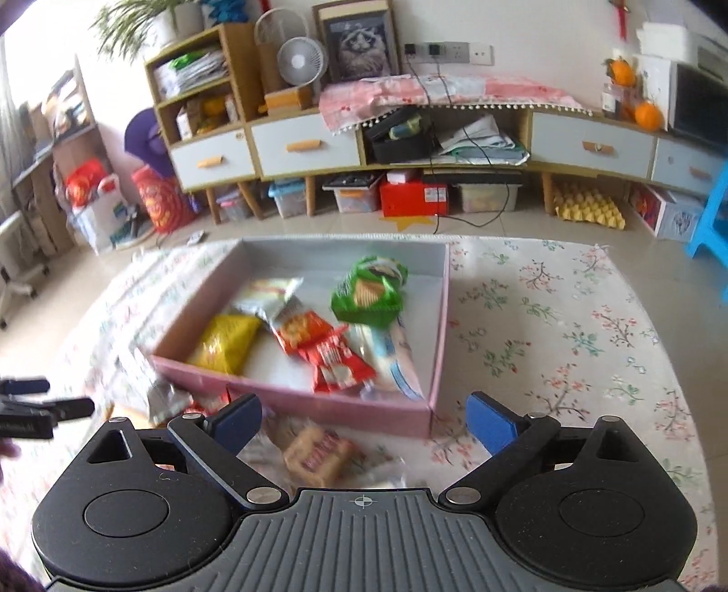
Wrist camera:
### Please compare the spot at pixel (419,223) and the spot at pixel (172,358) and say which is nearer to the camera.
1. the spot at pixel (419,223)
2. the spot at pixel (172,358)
2

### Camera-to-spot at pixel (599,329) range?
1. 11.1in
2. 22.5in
1

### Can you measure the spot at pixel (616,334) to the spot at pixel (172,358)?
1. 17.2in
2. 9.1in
1

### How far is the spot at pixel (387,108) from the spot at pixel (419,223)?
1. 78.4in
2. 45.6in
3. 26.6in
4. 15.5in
4

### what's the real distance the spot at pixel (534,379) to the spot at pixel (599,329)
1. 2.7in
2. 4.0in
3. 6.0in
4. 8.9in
2

